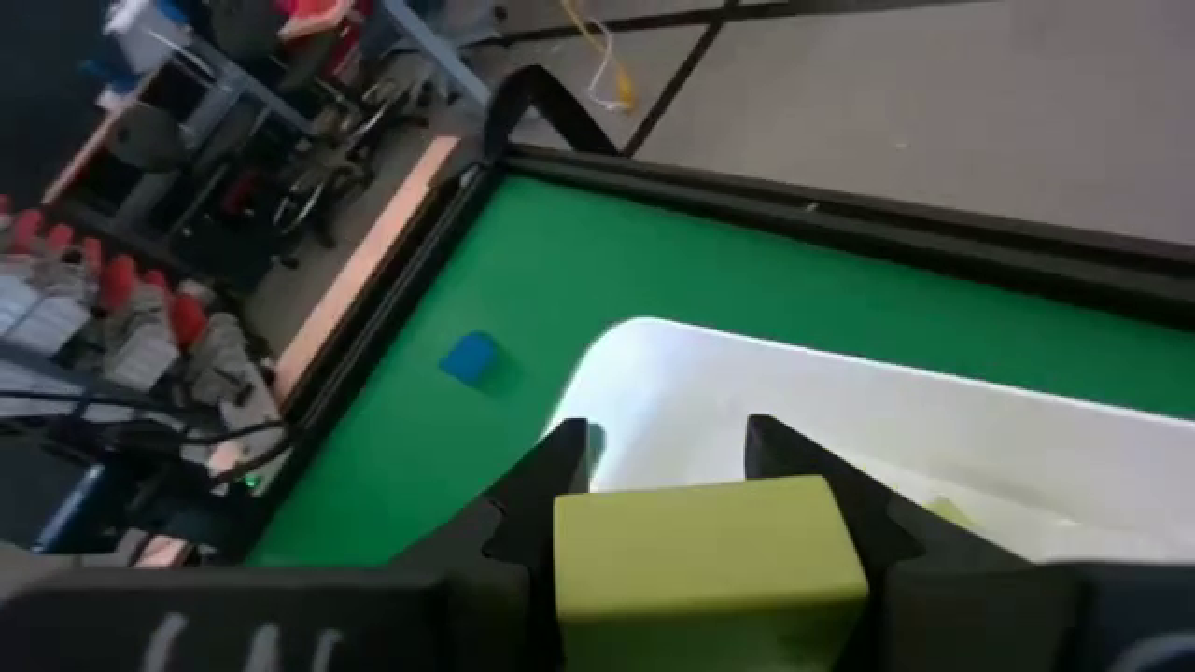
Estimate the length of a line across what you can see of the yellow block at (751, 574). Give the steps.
True size ≈ 3.3 cm
Opposite edges: (555, 574), (863, 574)
Size in pixels = 863 − 555 = 308 px
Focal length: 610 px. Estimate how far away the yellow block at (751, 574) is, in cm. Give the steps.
Depth = focal length × true size ÷ size in pixels = 610 × 3.3 ÷ 308 = 6.5 cm
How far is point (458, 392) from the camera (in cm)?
39.2
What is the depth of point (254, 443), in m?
0.473
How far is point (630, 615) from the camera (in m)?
0.061
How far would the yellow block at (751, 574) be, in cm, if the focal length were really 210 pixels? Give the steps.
Depth = focal length × true size ÷ size in pixels = 210 × 3.3 ÷ 308 = 2.2 cm
